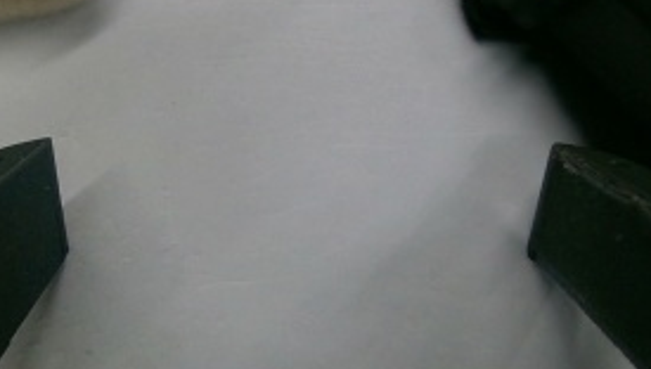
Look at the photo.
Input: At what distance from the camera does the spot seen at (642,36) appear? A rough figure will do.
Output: 10 cm.
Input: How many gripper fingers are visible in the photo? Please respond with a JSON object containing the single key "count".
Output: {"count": 2}
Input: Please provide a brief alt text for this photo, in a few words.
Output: Open dark gripper above a pale grey surface
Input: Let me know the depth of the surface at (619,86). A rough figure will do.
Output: 10 cm.
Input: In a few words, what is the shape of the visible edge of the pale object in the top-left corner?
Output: Smoothly curved
